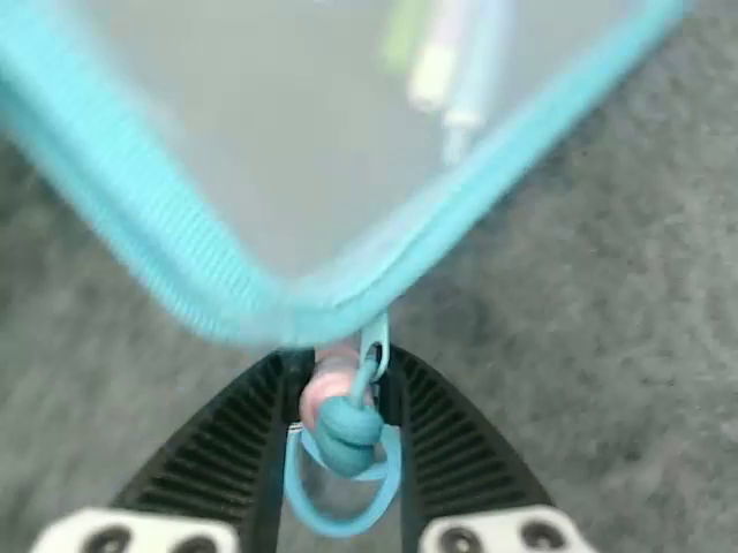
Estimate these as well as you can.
[INFO] Distance (the pouch near (290, 149), the spot at (464, 153)): 64 mm.
[INFO] camera-to-pouch near (290, 149) distance: 174 mm.
[INFO] the spot at (280, 235) distance to camera: 172 mm.
